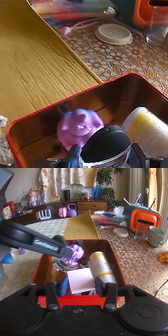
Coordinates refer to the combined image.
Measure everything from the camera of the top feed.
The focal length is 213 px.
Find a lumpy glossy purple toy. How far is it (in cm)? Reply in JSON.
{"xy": [79, 127], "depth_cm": 21.2}
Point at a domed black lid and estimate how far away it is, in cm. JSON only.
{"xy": [106, 155], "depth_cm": 12.8}
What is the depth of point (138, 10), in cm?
44.5
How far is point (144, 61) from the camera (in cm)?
41.4
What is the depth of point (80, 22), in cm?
48.5
